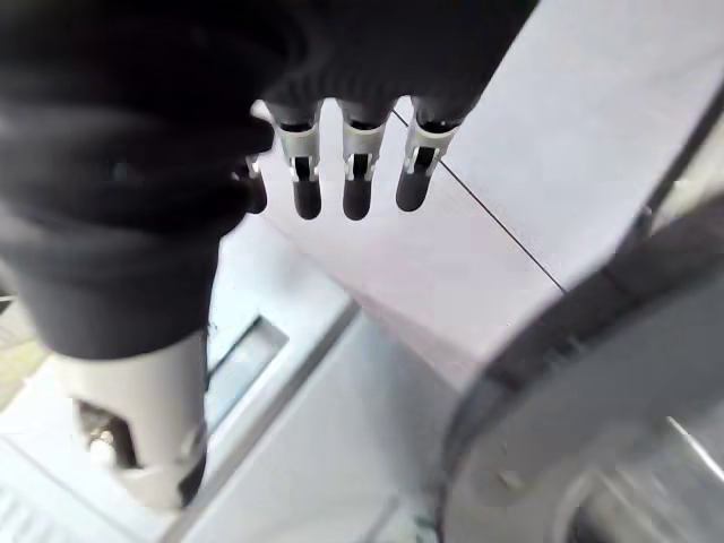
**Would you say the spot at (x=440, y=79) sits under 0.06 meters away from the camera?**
nope

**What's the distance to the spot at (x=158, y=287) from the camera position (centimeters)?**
6.1 centimeters

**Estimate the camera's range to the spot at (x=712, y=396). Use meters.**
0.154 meters

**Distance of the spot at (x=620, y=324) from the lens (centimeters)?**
14.9 centimeters

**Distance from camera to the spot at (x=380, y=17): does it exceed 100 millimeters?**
nope

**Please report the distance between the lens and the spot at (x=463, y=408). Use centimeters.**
22.1 centimeters

